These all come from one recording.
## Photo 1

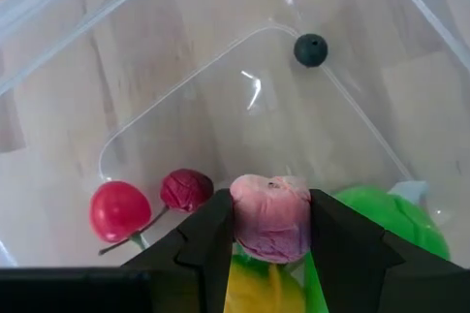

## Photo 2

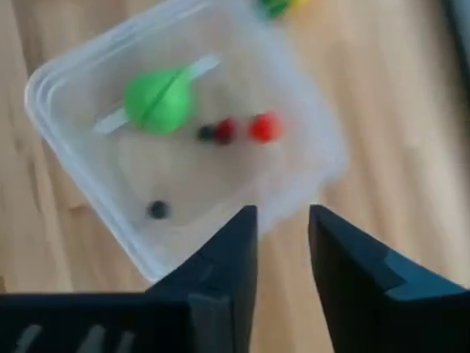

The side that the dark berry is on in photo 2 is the left.
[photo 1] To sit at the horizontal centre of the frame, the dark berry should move left.
